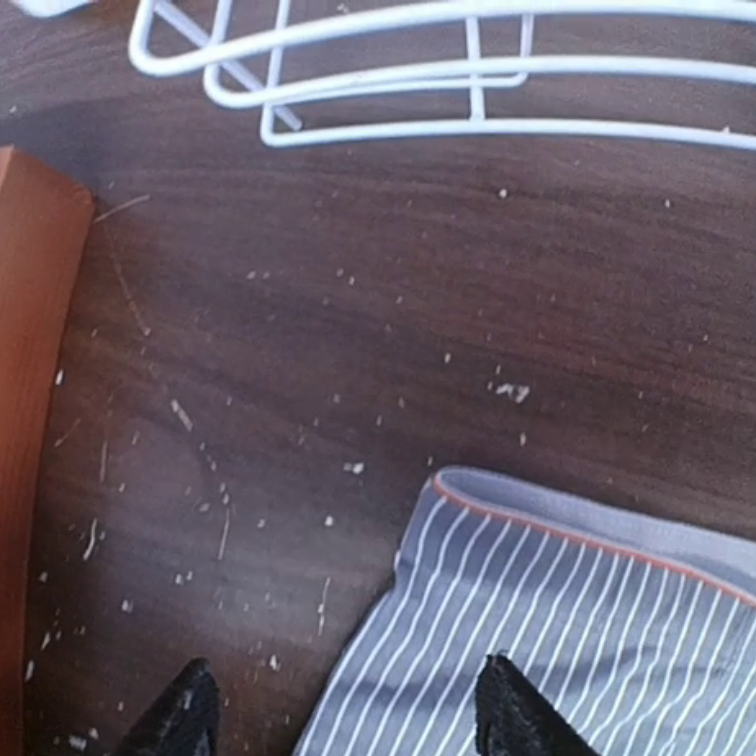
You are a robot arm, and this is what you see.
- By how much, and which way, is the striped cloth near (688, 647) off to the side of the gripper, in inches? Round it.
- right by 4 in
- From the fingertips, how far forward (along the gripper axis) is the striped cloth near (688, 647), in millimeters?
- 25 mm
